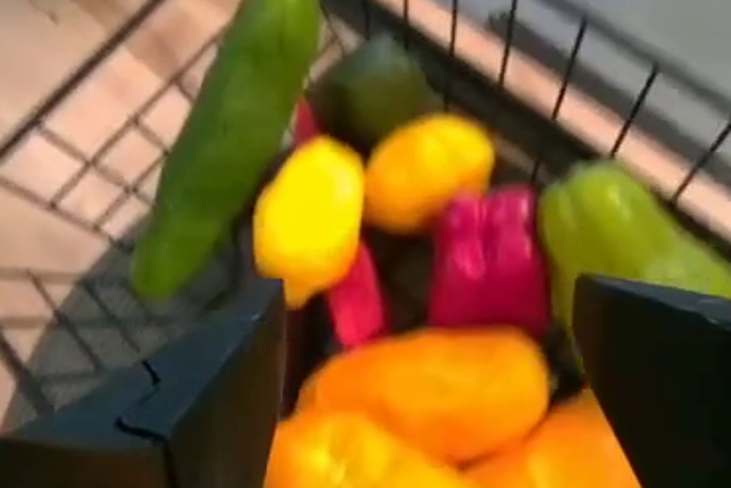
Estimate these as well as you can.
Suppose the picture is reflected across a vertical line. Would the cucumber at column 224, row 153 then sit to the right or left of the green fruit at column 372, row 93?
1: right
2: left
1
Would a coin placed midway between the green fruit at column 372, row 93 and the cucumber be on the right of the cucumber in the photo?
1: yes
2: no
1
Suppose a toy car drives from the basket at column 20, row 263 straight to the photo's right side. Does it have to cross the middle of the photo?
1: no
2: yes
2
